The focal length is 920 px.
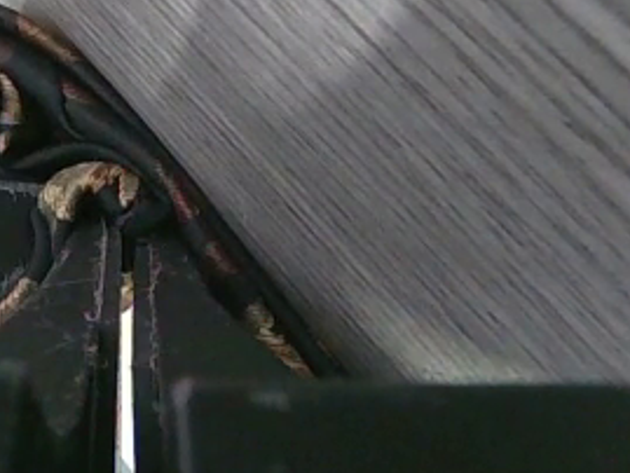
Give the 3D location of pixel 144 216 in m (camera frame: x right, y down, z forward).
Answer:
(-0.025, -0.003, 0.134)

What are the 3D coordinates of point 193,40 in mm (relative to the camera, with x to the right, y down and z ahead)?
(-15, -24, 112)

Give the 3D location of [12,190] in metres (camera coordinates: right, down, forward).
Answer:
(-0.045, -0.007, 0.133)

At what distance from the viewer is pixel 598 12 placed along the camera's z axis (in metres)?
0.07

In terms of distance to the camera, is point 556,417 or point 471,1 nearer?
point 556,417

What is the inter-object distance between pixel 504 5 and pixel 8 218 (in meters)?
0.09

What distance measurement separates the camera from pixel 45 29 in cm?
13.8

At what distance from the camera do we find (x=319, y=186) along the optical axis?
0.11 metres

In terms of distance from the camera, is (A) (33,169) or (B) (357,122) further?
(A) (33,169)

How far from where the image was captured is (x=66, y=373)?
83 millimetres

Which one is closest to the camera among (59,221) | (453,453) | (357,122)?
(453,453)

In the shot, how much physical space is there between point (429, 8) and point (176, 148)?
62 millimetres

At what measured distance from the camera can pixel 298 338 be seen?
0.440 ft

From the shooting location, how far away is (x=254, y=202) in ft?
0.42

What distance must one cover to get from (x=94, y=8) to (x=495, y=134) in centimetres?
6.6

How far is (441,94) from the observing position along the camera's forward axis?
86mm

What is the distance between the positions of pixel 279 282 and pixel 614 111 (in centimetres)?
7.1

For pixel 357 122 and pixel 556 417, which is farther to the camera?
pixel 357 122

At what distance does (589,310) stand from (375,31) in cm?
3.2

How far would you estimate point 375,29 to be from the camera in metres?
0.09

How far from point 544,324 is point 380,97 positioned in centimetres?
2.8

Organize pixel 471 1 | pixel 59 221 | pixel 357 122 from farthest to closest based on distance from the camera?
1. pixel 59 221
2. pixel 357 122
3. pixel 471 1

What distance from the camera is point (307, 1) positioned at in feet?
0.30
